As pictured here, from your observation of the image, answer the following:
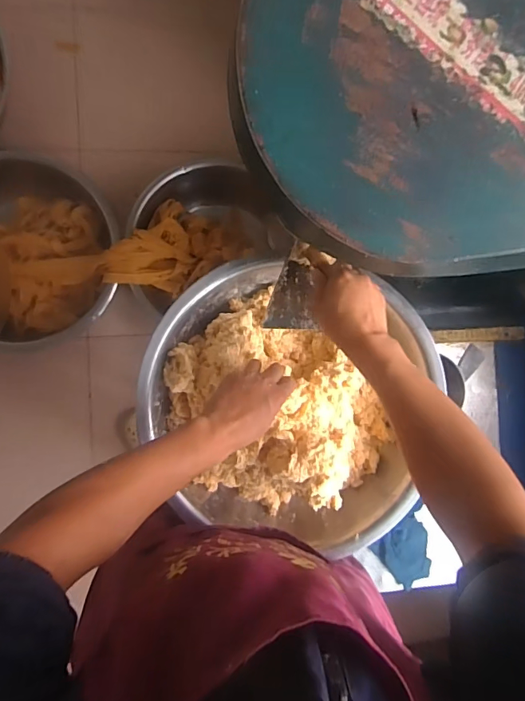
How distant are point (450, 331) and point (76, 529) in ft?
2.887

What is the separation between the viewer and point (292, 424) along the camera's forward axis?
0.645 meters

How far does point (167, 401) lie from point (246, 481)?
0.567ft

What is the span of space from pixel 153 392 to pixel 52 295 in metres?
0.873

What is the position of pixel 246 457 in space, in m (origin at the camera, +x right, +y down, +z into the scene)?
(-0.023, 0.154, 0.646)

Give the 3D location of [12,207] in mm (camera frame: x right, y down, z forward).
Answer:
(-741, -422, 1336)

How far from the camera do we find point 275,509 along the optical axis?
0.731m

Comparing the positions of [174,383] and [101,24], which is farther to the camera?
[101,24]

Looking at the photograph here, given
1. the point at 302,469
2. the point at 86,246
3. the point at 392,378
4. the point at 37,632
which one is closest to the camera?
the point at 37,632

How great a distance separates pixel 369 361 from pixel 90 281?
1.123 metres

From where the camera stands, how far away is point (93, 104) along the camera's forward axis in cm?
141.9

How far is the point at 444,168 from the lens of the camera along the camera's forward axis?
0.341 metres

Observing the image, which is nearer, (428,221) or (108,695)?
(108,695)

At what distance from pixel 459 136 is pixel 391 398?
0.815 feet

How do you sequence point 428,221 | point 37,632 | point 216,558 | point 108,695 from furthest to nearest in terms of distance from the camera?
point 216,558 → point 428,221 → point 37,632 → point 108,695

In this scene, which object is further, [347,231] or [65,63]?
[65,63]

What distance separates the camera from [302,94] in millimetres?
325

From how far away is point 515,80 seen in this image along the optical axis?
1.137 ft

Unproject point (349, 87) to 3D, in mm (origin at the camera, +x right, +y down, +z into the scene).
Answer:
(64, -191, 328)

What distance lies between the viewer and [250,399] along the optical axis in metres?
0.531

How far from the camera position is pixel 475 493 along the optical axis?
1.284 feet

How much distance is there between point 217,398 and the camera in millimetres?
533

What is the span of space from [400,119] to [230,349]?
38.9 cm
